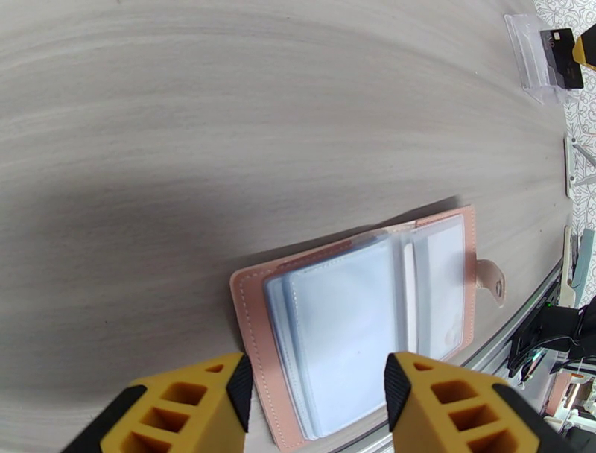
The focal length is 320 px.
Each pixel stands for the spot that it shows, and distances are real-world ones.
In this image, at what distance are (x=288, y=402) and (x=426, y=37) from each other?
238 mm

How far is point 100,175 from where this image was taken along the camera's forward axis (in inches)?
3.55

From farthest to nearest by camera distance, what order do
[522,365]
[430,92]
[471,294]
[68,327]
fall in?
[522,365] → [471,294] → [430,92] → [68,327]

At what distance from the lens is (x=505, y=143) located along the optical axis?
0.242m

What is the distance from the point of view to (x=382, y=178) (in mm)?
157

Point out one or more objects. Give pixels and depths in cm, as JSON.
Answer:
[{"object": "card holder", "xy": [357, 321], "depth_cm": 14.0}]

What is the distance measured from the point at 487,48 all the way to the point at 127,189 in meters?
0.317

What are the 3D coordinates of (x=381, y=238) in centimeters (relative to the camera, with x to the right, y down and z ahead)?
(3.6, 1.0, 15.3)

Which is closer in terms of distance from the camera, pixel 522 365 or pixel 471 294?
pixel 471 294

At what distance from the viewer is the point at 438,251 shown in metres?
0.178

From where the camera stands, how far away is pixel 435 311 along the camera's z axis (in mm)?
181

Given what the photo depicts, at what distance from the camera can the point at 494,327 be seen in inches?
9.75

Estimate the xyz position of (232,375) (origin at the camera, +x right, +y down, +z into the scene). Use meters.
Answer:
(-0.020, 0.041, 0.073)

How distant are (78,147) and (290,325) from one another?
11.0 cm

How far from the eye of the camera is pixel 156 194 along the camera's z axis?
102 mm

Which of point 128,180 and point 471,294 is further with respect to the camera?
point 471,294

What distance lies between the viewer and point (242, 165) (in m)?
0.119

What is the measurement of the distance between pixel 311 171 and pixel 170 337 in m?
0.091
